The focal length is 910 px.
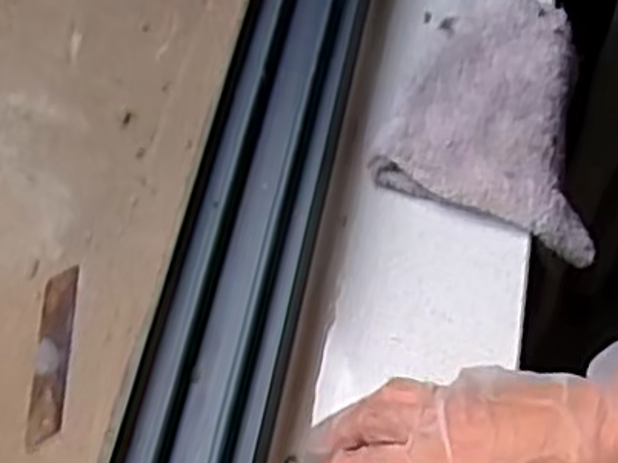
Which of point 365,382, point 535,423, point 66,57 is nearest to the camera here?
point 535,423

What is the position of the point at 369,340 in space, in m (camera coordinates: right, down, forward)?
(0.032, 0.058, 0.480)

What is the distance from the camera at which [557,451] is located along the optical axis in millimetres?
363

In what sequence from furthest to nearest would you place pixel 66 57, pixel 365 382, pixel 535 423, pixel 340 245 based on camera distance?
pixel 66 57, pixel 340 245, pixel 365 382, pixel 535 423

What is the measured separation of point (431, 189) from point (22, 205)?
248 millimetres

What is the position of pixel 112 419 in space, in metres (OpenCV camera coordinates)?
(-0.103, 0.099, 0.482)

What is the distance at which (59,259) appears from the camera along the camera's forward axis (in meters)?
0.536

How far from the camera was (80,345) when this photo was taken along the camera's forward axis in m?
0.513

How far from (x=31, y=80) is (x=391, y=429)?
1.148ft

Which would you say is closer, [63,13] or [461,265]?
[461,265]

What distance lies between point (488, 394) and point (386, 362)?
83mm

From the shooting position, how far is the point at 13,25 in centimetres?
63.1

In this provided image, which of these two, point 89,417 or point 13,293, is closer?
point 89,417

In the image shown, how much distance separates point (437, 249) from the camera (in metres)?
0.495

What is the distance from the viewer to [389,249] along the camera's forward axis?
0.504 m

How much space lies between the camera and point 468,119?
52.7cm

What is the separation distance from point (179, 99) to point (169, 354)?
0.618 ft

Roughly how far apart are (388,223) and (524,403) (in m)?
0.156

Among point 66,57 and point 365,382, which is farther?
point 66,57

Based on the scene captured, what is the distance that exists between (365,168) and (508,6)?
13.8 cm

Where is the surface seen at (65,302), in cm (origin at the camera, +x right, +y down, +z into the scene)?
(-13.8, 4.0, 52.5)

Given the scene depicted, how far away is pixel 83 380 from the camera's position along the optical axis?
500 millimetres

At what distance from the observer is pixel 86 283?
20.98 inches
